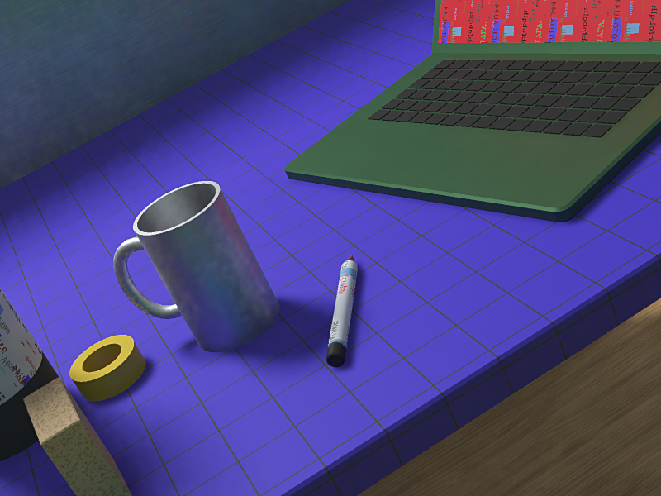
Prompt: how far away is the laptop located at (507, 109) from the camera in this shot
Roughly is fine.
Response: 87 centimetres

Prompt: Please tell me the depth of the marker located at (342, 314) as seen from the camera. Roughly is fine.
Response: 70 centimetres

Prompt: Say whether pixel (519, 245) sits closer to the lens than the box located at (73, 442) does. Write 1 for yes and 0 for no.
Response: 0

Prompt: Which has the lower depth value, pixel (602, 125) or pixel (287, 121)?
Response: pixel (602, 125)

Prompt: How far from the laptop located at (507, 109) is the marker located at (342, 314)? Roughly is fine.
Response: 27 centimetres

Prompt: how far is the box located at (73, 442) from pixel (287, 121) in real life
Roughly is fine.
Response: 55 centimetres

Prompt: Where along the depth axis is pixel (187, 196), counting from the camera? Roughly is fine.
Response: 75 centimetres

